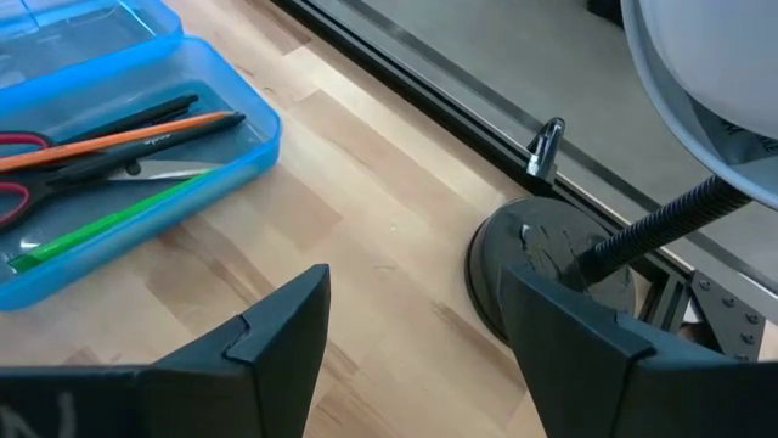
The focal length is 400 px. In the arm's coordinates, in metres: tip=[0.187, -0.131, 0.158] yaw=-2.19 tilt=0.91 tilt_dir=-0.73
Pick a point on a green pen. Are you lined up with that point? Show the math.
Green pen: at (46, 251)
Going straight down, the gripper lands at: (366, 383)
Error right in the image ≈ -0.196 m
Error up in the image ≈ 0.063 m
Image right, in the arm's axes = (cos(yaw), sin(yaw)) = (cos(-2.19), sin(-2.19)) = (-0.580, -0.814)
Image up, in the arm's axes = (-sin(yaw), cos(yaw)) = (0.814, -0.580)
Move = error right × image right + error up × image up = -0.196 × (-0.580, -0.814) + 0.063 × (0.814, -0.580) = (0.165, 0.123) m
New position = tip + move = (0.187, -0.131) + (0.165, 0.123) = (0.352, -0.008) m
Length of the move = √(0.165² + 0.123²) = 0.206 m
Lined up (within 0.02 m)? 0.206 ≥ 0.02, so no
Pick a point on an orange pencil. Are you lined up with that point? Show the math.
Orange pencil: at (44, 156)
Going straight down, the gripper lands at: (366, 383)
Error right in the image ≈ -0.224 m
Error up in the image ≈ 0.130 m
Image right, in the arm's axes = (cos(yaw), sin(yaw)) = (cos(-2.19), sin(-2.19)) = (-0.580, -0.814)
Image up, in the arm's axes = (-sin(yaw), cos(yaw)) = (0.814, -0.580)
Move = error right × image right + error up × image up = -0.224 × (-0.580, -0.814) + 0.130 × (0.814, -0.580) = (0.236, 0.107) m
New position = tip + move = (0.187, -0.131) + (0.236, 0.107) = (0.423, -0.024) m
Length of the move = √(0.236² + 0.107²) = 0.259 m
Lined up (within 0.02 m)? 0.259 ≥ 0.02, so no
